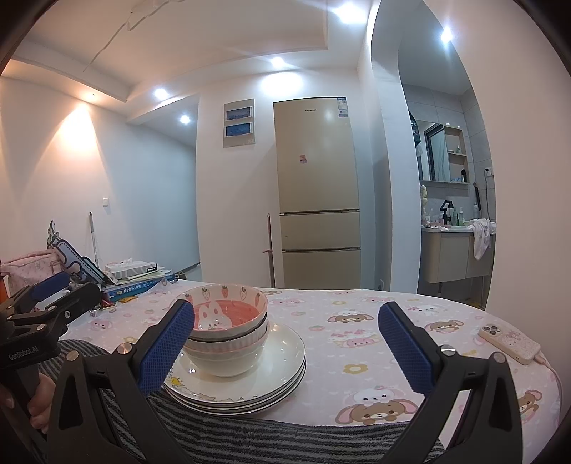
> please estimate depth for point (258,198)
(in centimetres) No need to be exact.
190
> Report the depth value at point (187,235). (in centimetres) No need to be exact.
355
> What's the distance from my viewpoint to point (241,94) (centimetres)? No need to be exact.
183
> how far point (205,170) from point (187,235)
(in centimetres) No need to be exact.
194
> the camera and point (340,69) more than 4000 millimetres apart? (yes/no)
No
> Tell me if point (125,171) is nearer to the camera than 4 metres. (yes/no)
Yes
